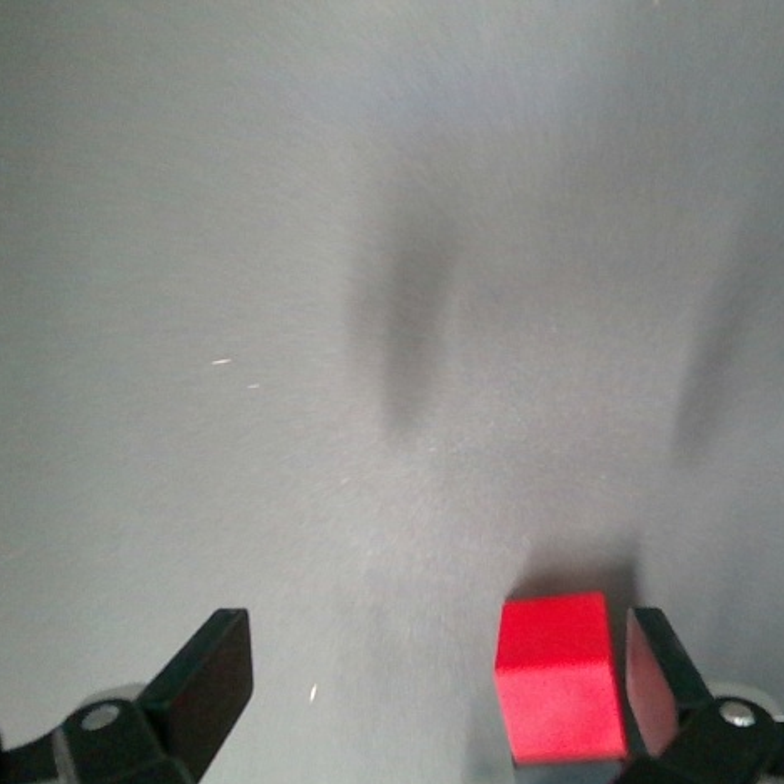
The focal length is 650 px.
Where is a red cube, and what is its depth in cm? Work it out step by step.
Position in the image: (555, 676)
Endpoints: (496, 689), (615, 672)
Size in pixels = sqrt((615 - 496)**2 + (689 - 672)**2) = 120 px
Physical size ~ 3.5 cm
Distance = focal length * physical size / size in pixels = 650 * 3.5 / 120 = 19.0 cm
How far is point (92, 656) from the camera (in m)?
0.25
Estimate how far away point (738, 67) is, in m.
0.17
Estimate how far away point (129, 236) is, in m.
0.20
